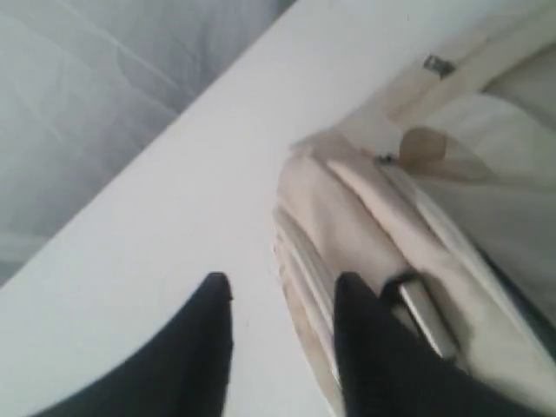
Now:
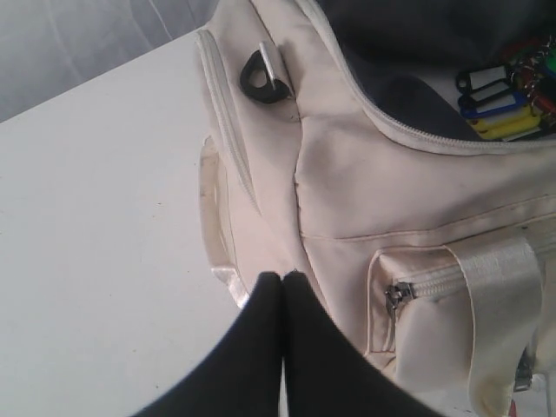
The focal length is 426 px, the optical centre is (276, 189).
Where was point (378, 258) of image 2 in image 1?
out of view
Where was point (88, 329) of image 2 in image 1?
out of view
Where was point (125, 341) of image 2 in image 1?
out of view
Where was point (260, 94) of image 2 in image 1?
hidden
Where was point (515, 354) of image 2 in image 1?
out of view
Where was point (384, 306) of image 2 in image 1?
out of view
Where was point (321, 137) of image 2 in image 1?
out of view
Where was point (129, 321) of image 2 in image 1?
out of view
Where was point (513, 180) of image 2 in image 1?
out of view
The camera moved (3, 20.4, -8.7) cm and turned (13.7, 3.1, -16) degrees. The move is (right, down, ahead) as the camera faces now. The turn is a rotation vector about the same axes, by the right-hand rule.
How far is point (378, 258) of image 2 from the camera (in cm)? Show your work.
In image 1: out of view, so can't triangulate
Depth ≈ 21.3 cm
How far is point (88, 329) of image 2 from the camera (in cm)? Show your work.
In image 1: out of view, so can't triangulate
Depth ≈ 40.8 cm
